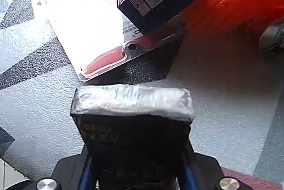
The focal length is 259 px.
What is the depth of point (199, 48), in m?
0.244
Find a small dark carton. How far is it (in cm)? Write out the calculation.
Pixel: (133, 140)
Edges: (84, 145), (186, 145)
Size in the image = 186 - 84 = 102 px
Physical size: about 4.0 cm
Distance from the camera = focal length * physical size / size in the image = 259 * 4.0 / 102 = 10.2 cm
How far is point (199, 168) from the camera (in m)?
0.089
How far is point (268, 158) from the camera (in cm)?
16.7
